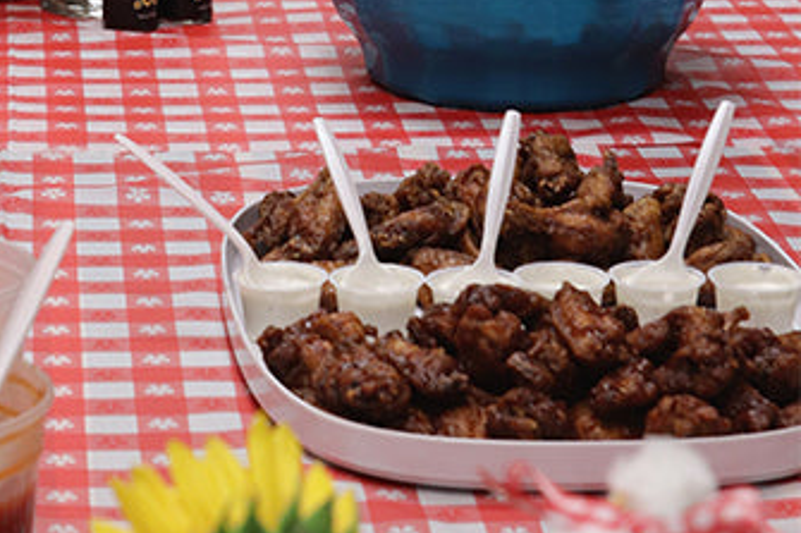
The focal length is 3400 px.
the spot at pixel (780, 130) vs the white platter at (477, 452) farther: The spot at pixel (780, 130).
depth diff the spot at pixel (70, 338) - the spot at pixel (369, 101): -42 centimeters.
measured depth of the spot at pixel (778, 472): 193 centimeters.
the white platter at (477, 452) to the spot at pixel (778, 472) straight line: 17 centimeters.
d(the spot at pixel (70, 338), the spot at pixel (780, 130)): 63 centimeters.
